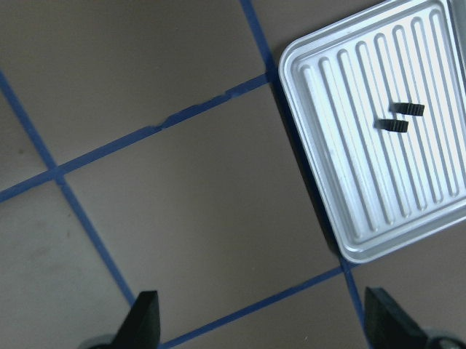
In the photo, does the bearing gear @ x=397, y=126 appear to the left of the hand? No.
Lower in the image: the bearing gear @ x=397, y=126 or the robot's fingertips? The robot's fingertips.
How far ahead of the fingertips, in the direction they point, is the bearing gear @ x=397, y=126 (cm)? Around 21.2 cm.
